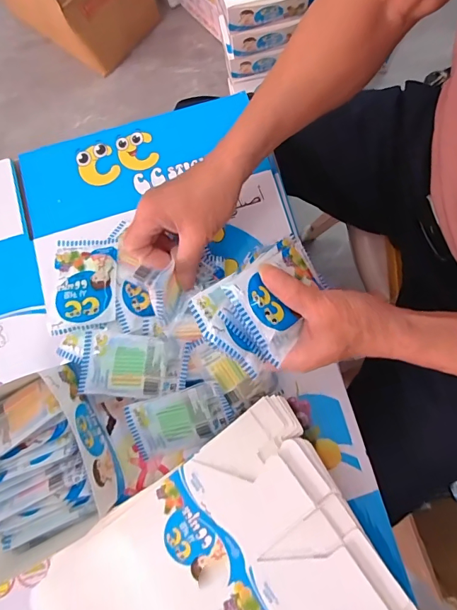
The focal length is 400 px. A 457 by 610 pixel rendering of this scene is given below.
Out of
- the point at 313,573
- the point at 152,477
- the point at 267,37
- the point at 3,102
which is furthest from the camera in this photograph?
the point at 3,102

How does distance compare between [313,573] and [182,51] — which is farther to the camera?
[182,51]

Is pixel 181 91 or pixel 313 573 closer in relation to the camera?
pixel 313 573

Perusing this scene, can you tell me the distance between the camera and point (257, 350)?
1.176 ft

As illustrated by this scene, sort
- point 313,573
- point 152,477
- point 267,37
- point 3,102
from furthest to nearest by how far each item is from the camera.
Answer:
point 3,102 → point 267,37 → point 152,477 → point 313,573

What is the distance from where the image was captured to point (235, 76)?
0.748 metres

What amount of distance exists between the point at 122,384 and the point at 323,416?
21.2cm

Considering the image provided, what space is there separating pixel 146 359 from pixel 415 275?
36.0 cm

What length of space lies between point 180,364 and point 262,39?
0.586m

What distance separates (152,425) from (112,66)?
1002mm

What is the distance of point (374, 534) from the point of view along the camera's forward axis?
0.426m

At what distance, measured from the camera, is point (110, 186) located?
1.602ft

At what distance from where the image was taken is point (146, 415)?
1.492 feet

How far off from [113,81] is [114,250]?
0.853m

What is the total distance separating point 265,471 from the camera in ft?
1.352

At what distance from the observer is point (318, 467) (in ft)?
1.358

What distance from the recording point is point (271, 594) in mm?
409

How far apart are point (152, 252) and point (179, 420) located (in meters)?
0.176

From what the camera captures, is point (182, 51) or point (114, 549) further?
point (182, 51)

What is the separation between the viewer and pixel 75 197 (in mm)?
492

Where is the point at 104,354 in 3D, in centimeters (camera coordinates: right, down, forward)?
(-12.0, 4.1, 43.3)

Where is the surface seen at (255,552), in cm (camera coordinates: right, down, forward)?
(2.8, 21.0, 41.3)

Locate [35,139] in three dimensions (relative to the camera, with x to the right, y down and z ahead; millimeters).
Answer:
(-514, -455, 1066)
